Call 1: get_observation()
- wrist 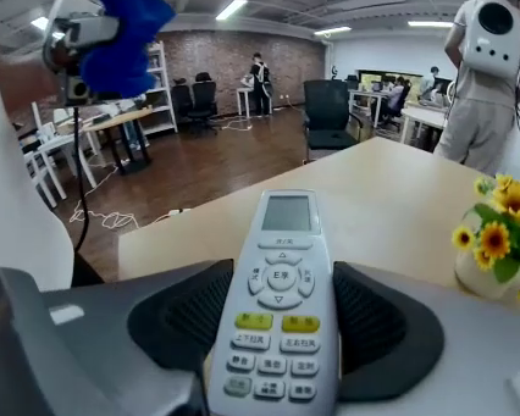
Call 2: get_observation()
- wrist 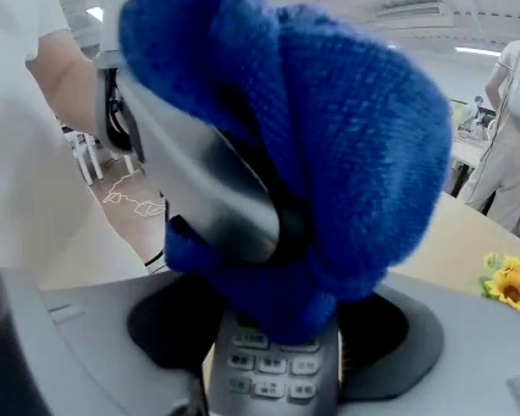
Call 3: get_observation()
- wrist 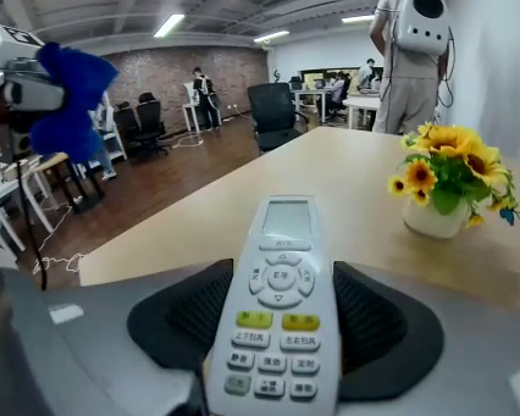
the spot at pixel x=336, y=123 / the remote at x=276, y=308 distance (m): 4.045
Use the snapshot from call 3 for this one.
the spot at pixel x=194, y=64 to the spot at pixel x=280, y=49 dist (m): 2.627
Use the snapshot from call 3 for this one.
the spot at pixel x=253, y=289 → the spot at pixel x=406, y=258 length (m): 0.238
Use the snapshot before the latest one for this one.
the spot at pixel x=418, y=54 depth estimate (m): 2.395
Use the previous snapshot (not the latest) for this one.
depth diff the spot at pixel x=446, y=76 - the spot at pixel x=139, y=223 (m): 0.373
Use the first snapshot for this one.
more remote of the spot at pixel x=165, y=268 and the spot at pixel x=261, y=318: spot at pixel x=165, y=268
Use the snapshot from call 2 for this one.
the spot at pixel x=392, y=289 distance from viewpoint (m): 0.053
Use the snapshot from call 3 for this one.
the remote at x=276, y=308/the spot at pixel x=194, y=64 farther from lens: spot at pixel x=194, y=64
